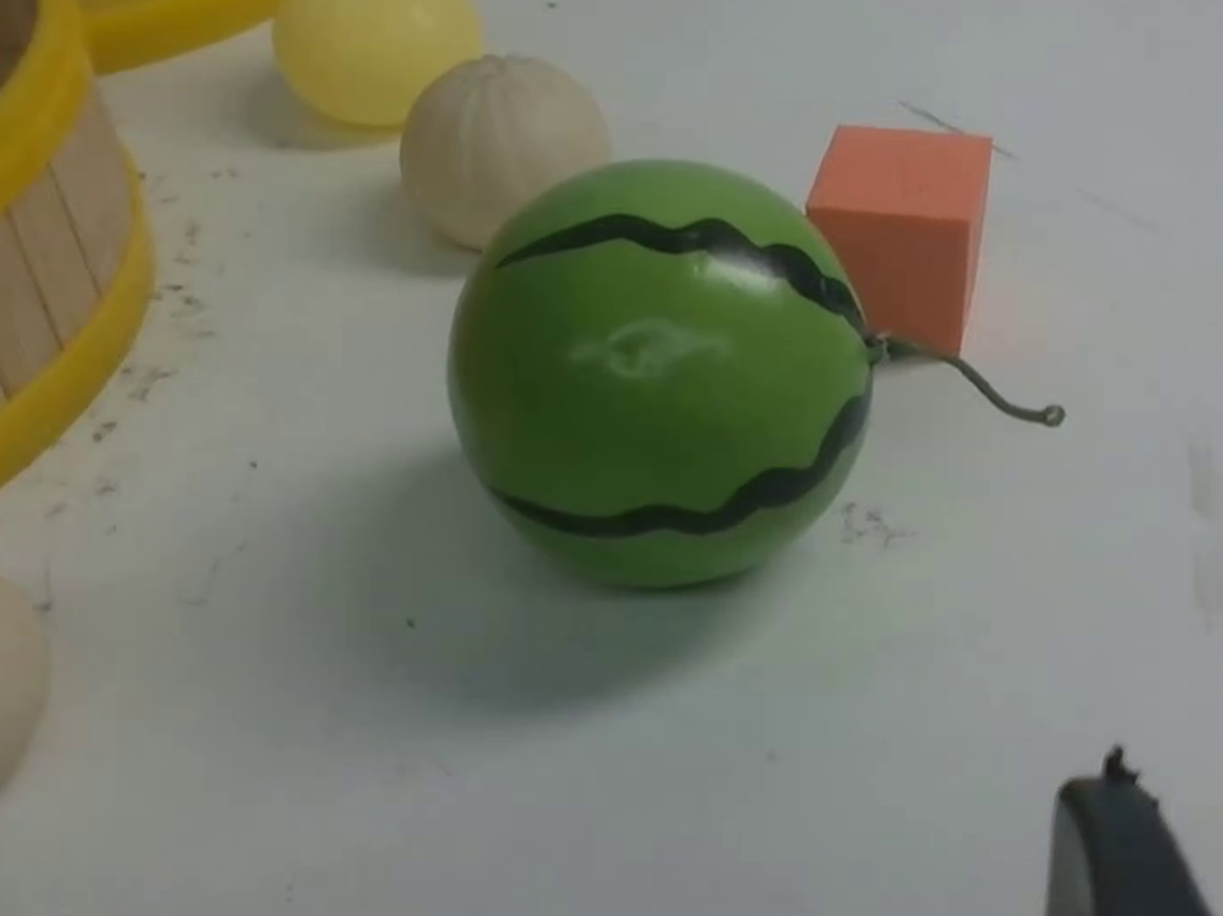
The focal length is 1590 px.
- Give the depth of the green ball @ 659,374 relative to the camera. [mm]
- 248 millimetres.
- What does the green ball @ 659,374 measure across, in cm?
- 6.9 centimetres.
